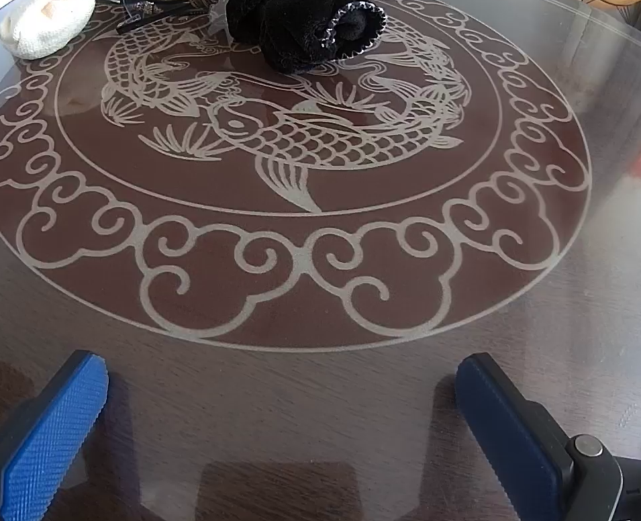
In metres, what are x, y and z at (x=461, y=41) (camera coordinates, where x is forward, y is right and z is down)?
(0.241, 0.099, -0.145)

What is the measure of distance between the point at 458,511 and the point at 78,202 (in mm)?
171

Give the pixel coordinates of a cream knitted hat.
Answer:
[47,19]

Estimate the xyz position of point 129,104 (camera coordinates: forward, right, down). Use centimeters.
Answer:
(17.8, -9.4, -7.7)

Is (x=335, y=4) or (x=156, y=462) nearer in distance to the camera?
(x=156, y=462)

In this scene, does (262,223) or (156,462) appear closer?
(156,462)

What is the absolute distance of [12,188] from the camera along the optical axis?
0.473 feet

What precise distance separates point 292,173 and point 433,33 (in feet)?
0.563

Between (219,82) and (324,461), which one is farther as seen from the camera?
(219,82)

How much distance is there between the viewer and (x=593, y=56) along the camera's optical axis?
0.892ft

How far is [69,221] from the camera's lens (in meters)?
0.138

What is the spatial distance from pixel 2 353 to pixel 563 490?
0.160 metres

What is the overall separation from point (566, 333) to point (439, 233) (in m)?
0.062

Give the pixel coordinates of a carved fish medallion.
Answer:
(282, 152)

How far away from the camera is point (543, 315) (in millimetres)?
133

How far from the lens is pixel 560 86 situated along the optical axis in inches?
8.93

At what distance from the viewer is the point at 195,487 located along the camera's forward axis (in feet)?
0.315

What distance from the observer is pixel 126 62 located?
0.200 meters

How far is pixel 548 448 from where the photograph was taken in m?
0.068
